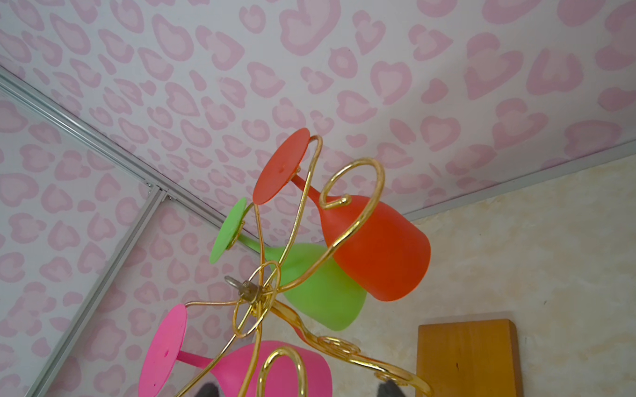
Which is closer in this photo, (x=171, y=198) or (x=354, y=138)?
(x=354, y=138)

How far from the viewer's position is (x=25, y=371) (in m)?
0.57

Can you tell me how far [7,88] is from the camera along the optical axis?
2.173 ft

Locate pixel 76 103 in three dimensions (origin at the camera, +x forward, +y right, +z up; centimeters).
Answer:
(69.7, -55.9, 20.3)

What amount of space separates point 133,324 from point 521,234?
813 mm

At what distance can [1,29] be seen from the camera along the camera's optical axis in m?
0.59

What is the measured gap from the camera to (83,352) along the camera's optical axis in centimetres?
63.7

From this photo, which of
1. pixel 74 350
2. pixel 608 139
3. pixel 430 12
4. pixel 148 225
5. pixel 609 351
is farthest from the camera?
pixel 148 225

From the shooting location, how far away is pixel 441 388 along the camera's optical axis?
0.39 m

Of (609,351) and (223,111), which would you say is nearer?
(609,351)

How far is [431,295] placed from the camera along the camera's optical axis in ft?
1.64

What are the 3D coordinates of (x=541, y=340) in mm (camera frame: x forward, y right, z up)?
(367, 251, -152)

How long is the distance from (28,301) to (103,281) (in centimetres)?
13.9

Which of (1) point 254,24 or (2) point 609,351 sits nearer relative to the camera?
(2) point 609,351

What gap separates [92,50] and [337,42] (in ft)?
1.54

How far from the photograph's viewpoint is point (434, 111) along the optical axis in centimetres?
48.5

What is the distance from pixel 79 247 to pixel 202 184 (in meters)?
0.32

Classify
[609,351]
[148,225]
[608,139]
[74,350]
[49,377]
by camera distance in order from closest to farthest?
1. [609,351]
2. [608,139]
3. [49,377]
4. [74,350]
5. [148,225]

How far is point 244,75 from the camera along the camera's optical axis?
52.9 centimetres

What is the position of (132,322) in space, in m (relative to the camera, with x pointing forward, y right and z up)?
(0.716, -0.455, -0.286)

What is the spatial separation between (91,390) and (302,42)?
0.79 m

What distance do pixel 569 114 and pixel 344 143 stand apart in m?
0.31

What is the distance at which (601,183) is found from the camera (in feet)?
1.37
